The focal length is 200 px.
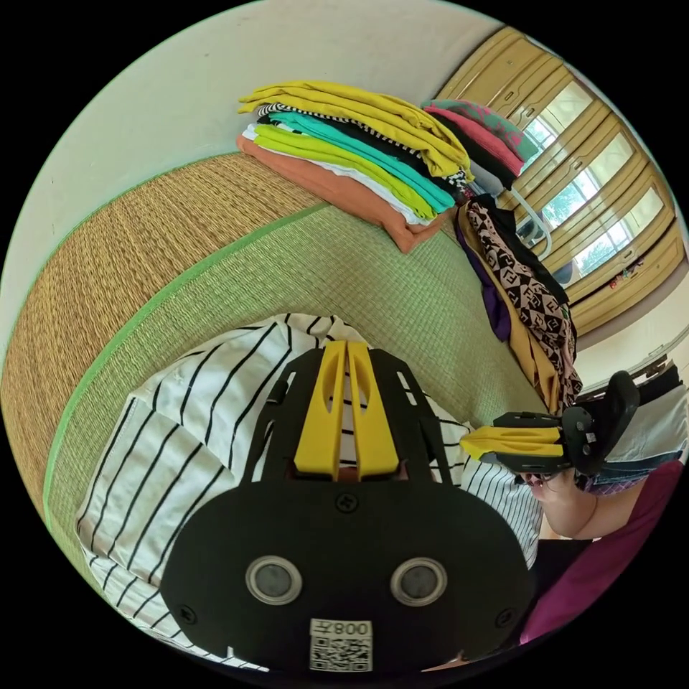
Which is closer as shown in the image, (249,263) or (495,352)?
(249,263)

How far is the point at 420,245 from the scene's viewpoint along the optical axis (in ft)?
1.010

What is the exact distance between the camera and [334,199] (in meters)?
0.246

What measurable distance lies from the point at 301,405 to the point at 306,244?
193 mm

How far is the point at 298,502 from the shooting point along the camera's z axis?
0.046 m

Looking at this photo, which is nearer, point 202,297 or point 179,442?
point 179,442

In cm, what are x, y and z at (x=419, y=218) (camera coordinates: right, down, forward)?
(9.1, -17.0, 21.9)

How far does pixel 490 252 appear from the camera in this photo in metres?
0.315

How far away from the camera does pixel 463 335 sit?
0.260 m

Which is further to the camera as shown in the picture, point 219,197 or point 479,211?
point 479,211

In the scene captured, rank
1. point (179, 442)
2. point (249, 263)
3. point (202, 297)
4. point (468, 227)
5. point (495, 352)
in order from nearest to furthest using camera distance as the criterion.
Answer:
point (179, 442) → point (202, 297) → point (249, 263) → point (495, 352) → point (468, 227)

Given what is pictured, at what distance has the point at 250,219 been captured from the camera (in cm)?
19.3

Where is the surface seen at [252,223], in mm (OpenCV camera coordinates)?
(-112, -148, 192)

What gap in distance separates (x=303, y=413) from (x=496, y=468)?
0.886 ft

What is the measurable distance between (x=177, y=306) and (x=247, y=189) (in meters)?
0.206

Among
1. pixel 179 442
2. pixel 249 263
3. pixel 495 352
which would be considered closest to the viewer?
pixel 179 442

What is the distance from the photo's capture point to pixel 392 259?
25.6 centimetres

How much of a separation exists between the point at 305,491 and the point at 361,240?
273mm

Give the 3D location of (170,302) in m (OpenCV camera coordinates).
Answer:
(-0.152, -0.041, 0.129)

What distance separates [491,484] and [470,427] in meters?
0.090

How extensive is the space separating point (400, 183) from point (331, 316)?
0.187 m

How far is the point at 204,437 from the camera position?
0.108m

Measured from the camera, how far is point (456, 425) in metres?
0.187
